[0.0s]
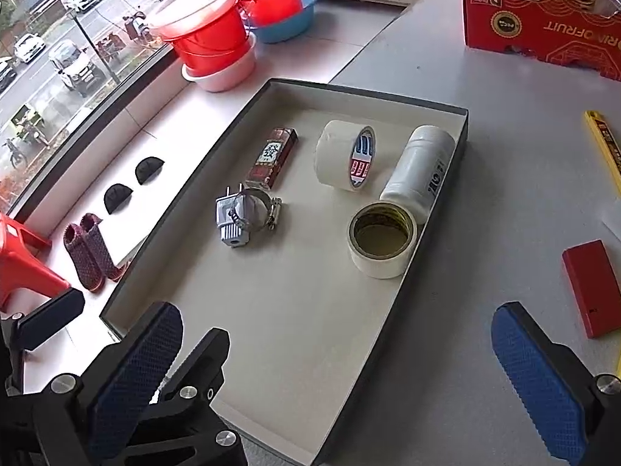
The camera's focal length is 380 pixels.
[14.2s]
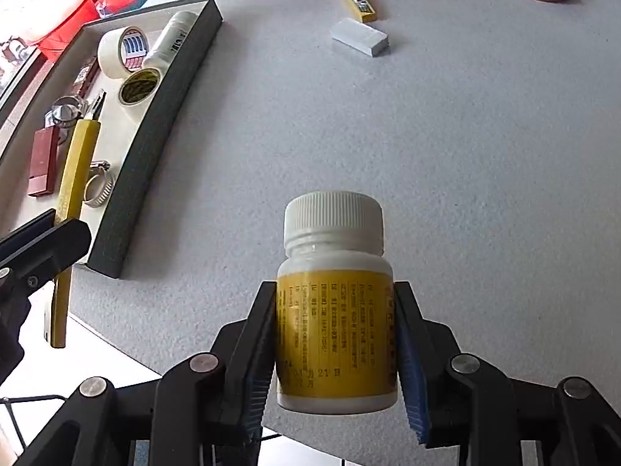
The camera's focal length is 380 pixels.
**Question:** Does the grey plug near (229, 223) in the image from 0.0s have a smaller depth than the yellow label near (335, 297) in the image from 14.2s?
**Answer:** No.

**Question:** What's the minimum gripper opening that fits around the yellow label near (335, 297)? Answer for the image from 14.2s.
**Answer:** 3.1 cm.

